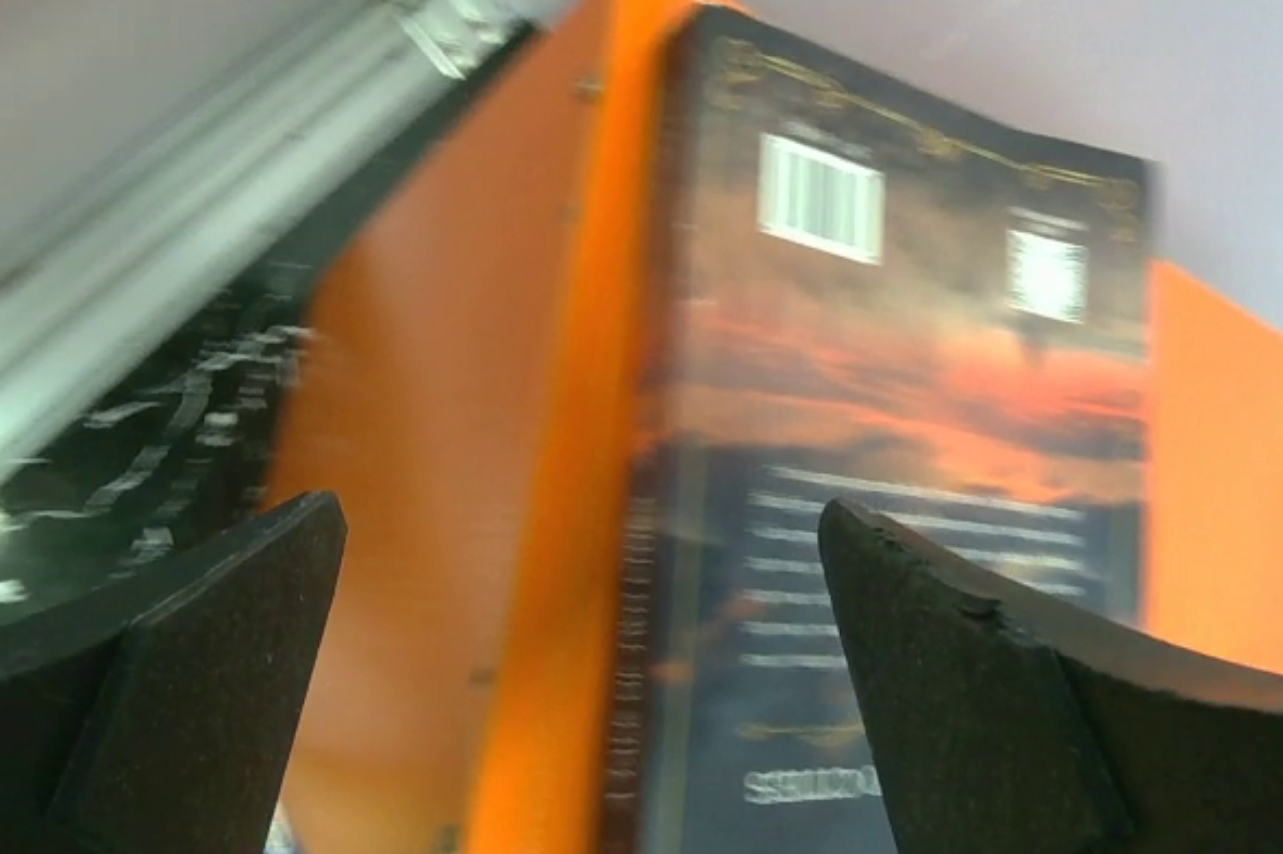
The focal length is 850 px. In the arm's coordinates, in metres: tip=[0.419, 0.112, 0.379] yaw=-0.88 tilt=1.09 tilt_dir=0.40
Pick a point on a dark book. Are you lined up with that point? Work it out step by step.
Dark book: pixel (899, 283)
Where the gripper would land if lowered straight down: (499, 524)
Error right in the picture ≈ 0.083 m
Error up in the picture ≈ 0.057 m
Picture right, in the arm's axes = (cos(yaw), sin(yaw)) = (cos(-0.88), sin(-0.88)) = (0.637, -0.771)
Picture up, in the arm's axes = (-sin(yaw), cos(yaw)) = (0.771, 0.637)
Move = error right · picture right + error up · picture up = 0.083 · (0.637, -0.771) + 0.057 · (0.771, 0.637) = (0.097, -0.028) m
Goal = tip + move = (0.419, 0.112) + (0.097, -0.028) = (0.516, 0.084) m
Distance to move = √(0.097² + (-0.028)²) = 0.101 m
Lined up (within 0.02 m)? 0.101 ≥ 0.02, so no
